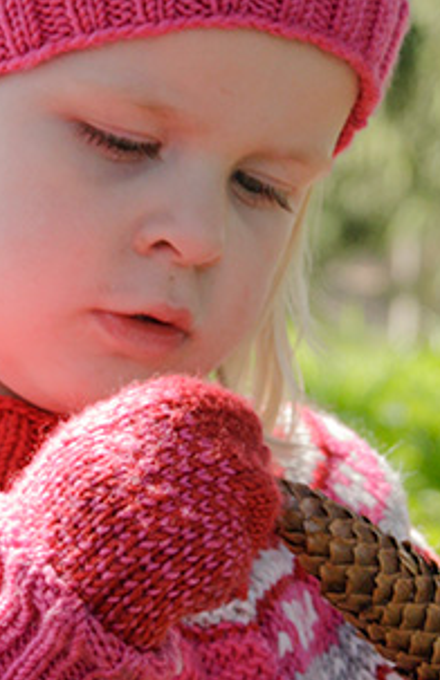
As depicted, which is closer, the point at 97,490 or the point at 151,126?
the point at 97,490

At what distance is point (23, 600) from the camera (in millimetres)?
1130

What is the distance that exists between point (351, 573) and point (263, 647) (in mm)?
229

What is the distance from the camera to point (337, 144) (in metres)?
1.66

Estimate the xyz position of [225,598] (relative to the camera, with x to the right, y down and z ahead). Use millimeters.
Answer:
(5, 211, 1191)

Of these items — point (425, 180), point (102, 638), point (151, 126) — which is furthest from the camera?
point (425, 180)

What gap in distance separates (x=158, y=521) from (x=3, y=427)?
33cm

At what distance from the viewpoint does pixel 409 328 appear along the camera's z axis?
18375mm

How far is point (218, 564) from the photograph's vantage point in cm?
116

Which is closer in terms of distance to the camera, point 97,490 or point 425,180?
point 97,490

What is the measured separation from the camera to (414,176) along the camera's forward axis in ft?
32.5

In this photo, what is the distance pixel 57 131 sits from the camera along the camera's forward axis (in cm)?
136

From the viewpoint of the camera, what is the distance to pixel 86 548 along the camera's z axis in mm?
1129

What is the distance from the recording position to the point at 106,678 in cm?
113

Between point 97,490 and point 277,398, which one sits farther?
point 277,398

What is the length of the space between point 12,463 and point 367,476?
51cm

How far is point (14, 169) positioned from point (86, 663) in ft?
1.57

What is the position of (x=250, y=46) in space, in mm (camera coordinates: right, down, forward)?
(29, -281, 1401)

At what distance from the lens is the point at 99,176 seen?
4.42 ft

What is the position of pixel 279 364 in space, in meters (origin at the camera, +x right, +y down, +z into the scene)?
(0.07, 0.03, 1.74)

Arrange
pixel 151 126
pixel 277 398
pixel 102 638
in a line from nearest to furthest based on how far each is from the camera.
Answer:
pixel 102 638 → pixel 151 126 → pixel 277 398

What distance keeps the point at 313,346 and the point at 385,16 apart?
49 cm

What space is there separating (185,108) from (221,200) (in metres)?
0.09
